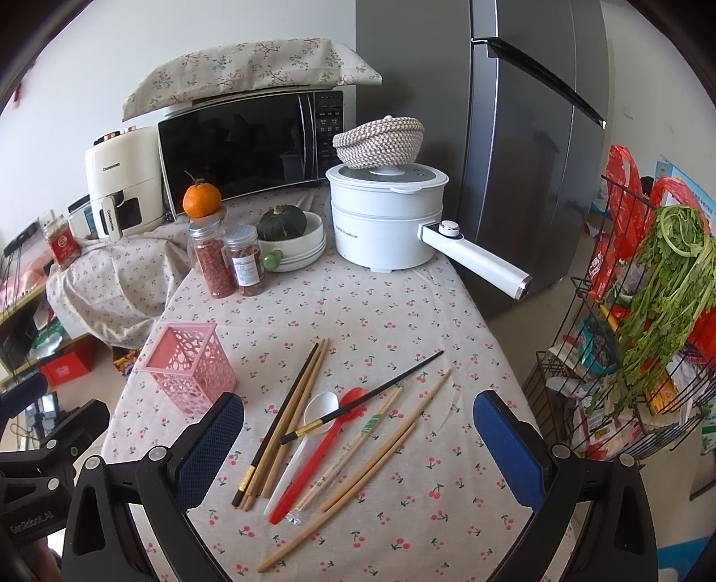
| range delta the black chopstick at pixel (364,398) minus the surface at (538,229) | -376 mm |
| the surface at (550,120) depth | 449 mm |
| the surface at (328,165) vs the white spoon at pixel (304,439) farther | the surface at (328,165) |
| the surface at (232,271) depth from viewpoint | 462 mm |
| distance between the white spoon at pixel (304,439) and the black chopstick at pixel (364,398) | 85 mm |
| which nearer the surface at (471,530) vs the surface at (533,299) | the surface at (471,530) |
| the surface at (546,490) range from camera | 51 mm |
